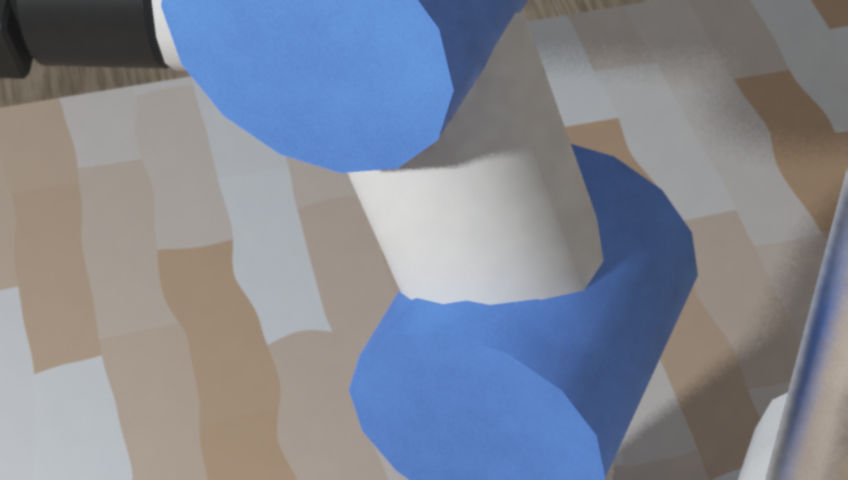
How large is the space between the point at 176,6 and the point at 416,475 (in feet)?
0.547

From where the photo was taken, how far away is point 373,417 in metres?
0.515

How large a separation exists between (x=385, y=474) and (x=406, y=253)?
22.2 centimetres

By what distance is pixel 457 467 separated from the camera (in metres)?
0.515

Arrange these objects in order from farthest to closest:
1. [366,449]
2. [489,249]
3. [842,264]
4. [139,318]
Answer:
1. [139,318]
2. [366,449]
3. [489,249]
4. [842,264]

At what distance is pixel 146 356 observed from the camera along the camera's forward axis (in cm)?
73.0

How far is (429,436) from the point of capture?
1.674 ft

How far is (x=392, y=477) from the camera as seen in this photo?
0.686 metres

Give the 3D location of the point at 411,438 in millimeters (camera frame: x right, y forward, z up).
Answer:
(-4, 515, -57)

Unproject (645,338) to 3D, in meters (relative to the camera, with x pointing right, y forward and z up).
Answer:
(0.063, 0.505, -0.028)

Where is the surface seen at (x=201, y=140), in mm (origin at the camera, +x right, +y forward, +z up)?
(-103, 823, 46)

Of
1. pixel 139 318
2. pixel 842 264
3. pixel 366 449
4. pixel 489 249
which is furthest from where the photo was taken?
pixel 139 318

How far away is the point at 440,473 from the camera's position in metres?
0.520

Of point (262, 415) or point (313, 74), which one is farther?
point (262, 415)

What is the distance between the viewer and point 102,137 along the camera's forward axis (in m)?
0.825

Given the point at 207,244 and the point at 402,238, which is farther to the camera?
the point at 207,244

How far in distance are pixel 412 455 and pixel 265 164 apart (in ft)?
1.033

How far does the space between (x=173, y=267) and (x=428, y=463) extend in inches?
10.81

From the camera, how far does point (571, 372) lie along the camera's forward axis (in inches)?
18.75

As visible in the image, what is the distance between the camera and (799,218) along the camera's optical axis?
30.88 inches

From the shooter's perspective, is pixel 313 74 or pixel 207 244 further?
pixel 207 244

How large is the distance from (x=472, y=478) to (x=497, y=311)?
0.061m
